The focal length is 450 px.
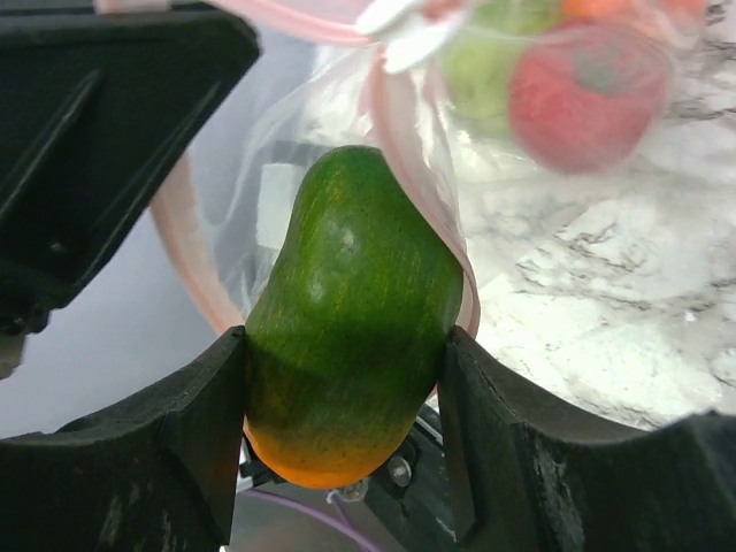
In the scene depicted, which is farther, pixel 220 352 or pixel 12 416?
pixel 12 416

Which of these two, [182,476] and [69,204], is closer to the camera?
[182,476]

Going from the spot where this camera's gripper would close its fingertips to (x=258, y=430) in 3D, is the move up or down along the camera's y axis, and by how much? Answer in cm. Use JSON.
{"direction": "down", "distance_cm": 2.3}

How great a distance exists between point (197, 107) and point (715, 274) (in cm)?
30.4

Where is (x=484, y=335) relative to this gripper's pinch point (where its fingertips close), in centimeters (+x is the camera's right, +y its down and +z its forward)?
(10.5, 3.0, 24.7)

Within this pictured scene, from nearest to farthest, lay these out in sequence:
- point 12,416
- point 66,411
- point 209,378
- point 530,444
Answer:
point 530,444, point 209,378, point 12,416, point 66,411

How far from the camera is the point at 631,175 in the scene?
30.7 centimetres

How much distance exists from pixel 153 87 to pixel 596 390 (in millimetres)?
334

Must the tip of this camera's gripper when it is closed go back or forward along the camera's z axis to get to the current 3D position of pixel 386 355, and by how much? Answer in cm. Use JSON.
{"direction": "back", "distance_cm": 3.3}

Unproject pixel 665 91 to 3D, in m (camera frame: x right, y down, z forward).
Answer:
(0.187, -0.120, 0.284)

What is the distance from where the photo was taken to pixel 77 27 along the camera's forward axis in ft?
0.30

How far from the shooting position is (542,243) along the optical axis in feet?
1.17

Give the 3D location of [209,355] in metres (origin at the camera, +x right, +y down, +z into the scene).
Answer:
(-0.042, 0.020, 0.116)

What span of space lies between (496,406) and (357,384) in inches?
1.57

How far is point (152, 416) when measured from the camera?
79 millimetres

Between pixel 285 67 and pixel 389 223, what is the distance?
0.58 meters

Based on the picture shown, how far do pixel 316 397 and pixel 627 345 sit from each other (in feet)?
0.90

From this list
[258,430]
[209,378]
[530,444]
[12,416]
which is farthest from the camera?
[12,416]

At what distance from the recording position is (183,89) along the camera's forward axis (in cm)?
10.8

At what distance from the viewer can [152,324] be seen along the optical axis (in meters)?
0.63

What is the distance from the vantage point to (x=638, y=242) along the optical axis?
0.30m

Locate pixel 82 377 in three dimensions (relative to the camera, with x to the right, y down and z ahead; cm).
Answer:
(-38.4, 13.1, 59.1)

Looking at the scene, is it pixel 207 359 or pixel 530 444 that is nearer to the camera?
pixel 530 444

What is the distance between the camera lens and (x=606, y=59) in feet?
0.88

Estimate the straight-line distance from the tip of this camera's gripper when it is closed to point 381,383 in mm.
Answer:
33

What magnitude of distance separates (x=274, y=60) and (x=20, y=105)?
0.56 m

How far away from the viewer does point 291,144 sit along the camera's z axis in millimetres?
616
